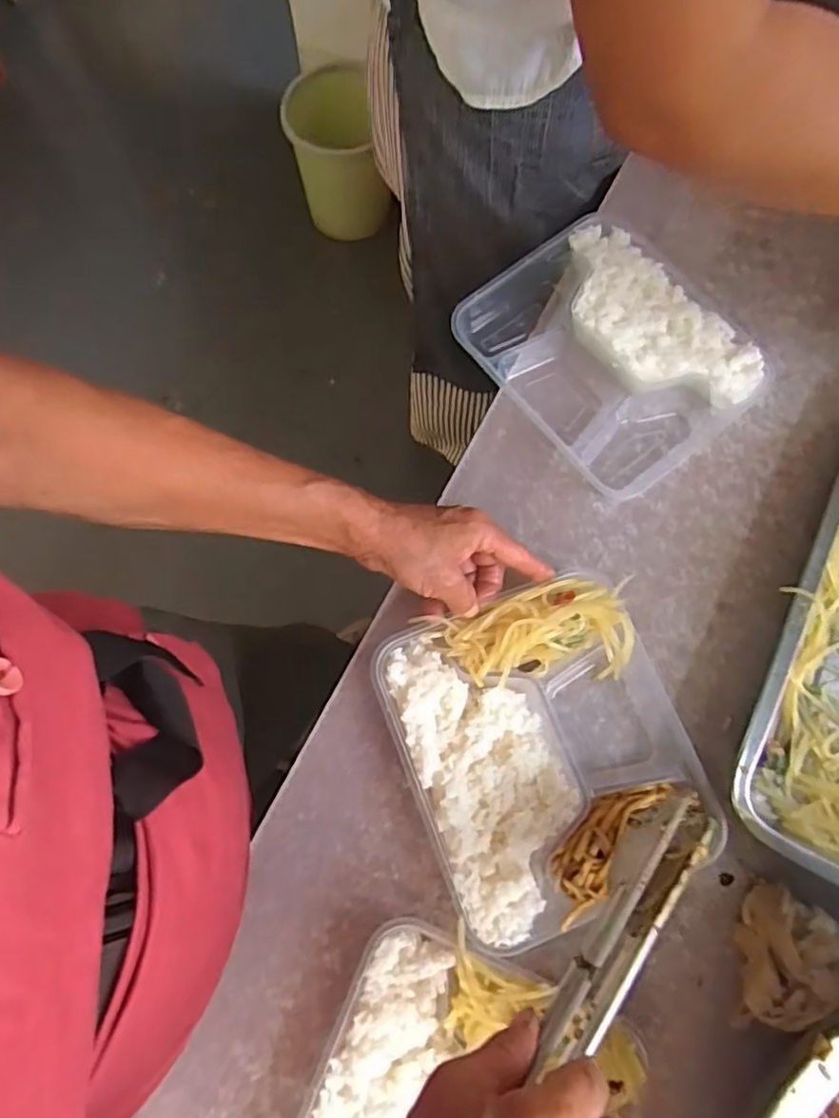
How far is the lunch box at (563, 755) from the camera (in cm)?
43.9
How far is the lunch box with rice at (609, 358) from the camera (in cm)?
52.6
